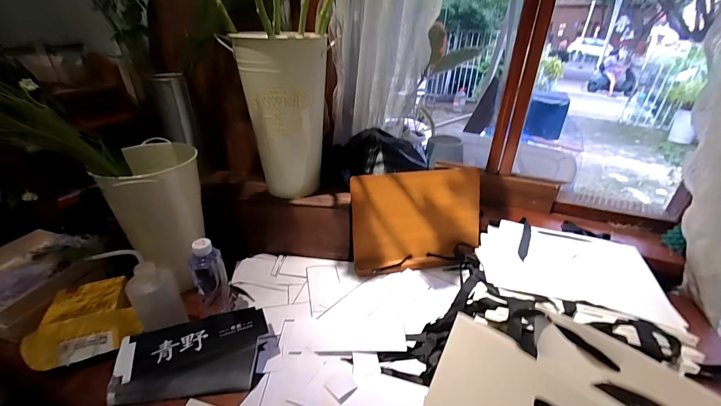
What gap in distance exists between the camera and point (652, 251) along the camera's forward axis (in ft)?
2.484

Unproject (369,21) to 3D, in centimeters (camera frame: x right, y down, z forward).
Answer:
(2.2, -42.5, 74.9)

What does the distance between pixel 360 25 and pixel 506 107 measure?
0.414 meters

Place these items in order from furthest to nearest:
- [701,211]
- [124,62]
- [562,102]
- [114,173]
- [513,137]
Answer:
[562,102] > [124,62] > [513,137] > [701,211] > [114,173]

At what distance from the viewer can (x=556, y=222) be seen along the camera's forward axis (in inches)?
33.58

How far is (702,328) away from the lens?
661mm

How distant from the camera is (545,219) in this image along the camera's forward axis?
2.832 ft

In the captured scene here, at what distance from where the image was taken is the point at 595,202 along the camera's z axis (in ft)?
2.974

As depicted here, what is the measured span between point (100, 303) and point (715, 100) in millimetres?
1168

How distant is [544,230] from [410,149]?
384mm

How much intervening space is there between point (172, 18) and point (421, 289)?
0.840 m

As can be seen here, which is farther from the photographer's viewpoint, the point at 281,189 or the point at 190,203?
the point at 281,189

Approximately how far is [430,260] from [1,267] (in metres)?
0.904

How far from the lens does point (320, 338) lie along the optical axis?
59.6 cm

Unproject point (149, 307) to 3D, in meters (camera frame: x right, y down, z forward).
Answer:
(-0.353, 0.175, 0.535)

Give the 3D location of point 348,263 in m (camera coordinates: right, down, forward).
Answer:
(-0.030, 0.149, 0.796)

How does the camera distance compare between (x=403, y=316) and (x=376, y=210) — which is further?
(x=376, y=210)

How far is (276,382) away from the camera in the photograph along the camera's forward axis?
53.4 cm

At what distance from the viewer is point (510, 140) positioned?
0.832 meters

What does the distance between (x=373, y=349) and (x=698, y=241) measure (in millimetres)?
676

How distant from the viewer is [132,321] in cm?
57.5

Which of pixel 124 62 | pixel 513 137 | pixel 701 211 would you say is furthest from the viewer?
pixel 124 62

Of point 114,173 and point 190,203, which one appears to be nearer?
point 114,173
